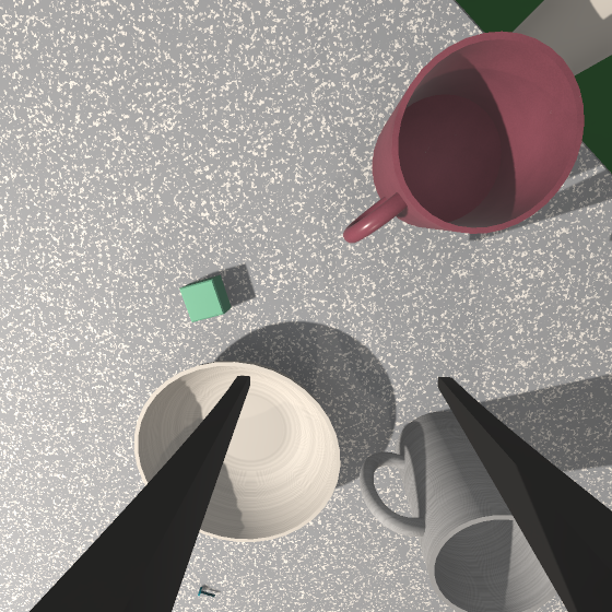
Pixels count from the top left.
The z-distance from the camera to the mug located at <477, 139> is 0.233 metres.
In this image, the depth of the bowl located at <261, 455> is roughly 0.304 metres.
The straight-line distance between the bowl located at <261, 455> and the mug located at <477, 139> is 0.293 metres.
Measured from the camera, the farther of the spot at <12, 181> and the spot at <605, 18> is the spot at <605, 18>.
